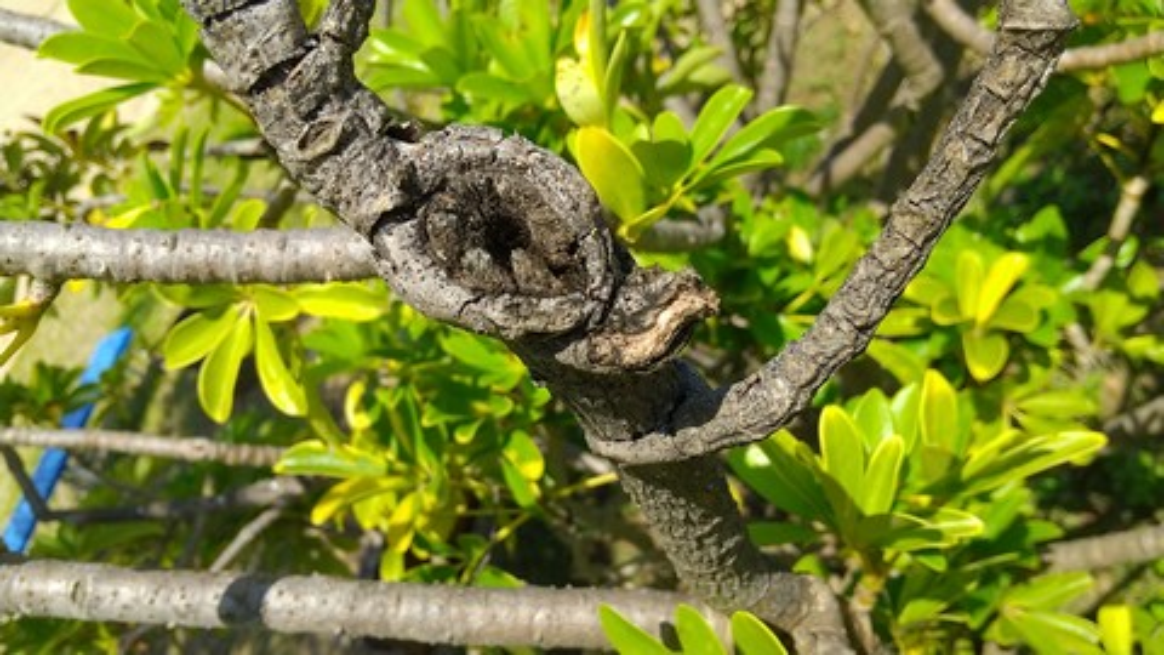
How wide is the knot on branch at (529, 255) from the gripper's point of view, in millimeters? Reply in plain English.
Side to side, the width of the knot on branch at (529, 255) is about 50 millimeters.
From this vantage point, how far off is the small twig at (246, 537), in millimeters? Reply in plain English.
The camera is separated from the small twig at (246, 537) by 775 millimeters.
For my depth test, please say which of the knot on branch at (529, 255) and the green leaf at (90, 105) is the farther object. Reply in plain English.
In this photo, of the knot on branch at (529, 255) and the green leaf at (90, 105), the more distant one is the green leaf.
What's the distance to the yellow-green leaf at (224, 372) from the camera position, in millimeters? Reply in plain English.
From where the picture was taken, the yellow-green leaf at (224, 372) is about 647 millimeters away.
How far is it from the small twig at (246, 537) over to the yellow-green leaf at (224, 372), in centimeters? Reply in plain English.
The real-world distance between the small twig at (246, 537) and the yellow-green leaf at (224, 372) is approximately 15.4 centimeters.
